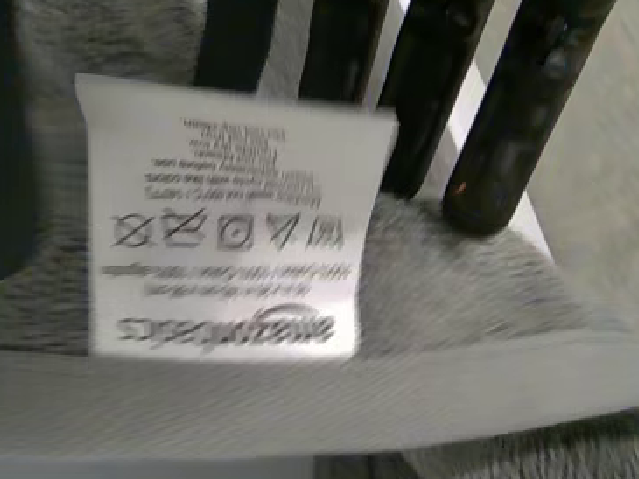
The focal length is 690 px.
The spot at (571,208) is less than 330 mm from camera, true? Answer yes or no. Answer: No.
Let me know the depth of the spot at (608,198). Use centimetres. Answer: 68.7 cm.
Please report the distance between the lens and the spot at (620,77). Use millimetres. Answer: 707 mm.
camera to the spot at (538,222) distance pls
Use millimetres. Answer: 713 mm.
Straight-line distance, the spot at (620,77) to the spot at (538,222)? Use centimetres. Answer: 16.1 cm.
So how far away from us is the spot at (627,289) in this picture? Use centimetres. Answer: 65.8 cm.
